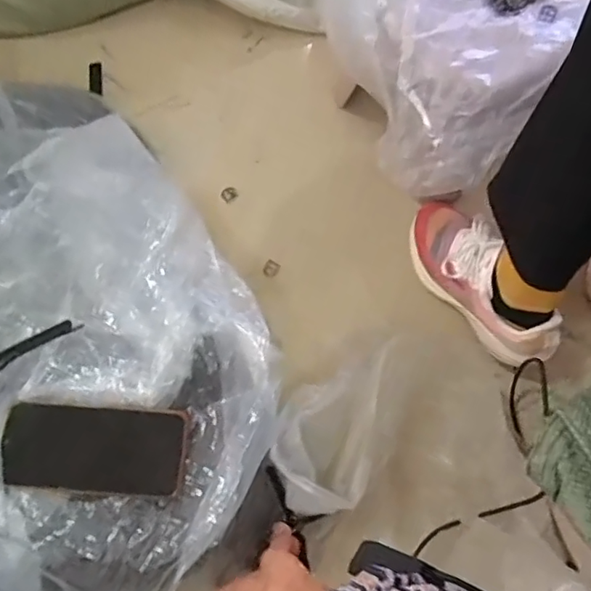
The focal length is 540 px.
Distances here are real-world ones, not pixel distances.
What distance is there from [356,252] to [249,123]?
0.24 m

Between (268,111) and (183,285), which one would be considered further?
(268,111)

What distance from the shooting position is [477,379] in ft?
2.15

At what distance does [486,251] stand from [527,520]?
0.28 meters

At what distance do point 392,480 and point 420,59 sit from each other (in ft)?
1.50

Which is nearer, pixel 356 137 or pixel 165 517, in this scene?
pixel 165 517

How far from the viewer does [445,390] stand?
649 millimetres

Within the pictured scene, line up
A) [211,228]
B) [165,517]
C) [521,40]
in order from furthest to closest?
[211,228]
[521,40]
[165,517]

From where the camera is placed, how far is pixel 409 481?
0.61 meters

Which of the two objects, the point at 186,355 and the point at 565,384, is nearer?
the point at 186,355

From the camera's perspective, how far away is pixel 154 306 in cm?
51.5

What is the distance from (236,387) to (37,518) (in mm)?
210

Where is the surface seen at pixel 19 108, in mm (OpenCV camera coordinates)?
(-341, -231, 671)

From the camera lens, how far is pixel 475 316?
2.141 feet

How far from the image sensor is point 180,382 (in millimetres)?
508

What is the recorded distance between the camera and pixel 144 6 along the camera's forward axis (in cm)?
81.0

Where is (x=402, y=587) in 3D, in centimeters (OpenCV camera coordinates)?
(7.1, 19.3, 35.9)

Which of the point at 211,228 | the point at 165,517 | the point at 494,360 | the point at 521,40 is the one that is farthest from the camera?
the point at 211,228

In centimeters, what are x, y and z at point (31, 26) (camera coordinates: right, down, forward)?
(-38.8, -39.5, 79.9)

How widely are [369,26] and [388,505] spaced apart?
0.53 meters

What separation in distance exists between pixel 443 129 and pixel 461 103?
0.03 metres

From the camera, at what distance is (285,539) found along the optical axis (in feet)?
1.76

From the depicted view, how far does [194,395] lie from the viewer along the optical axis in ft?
1.67
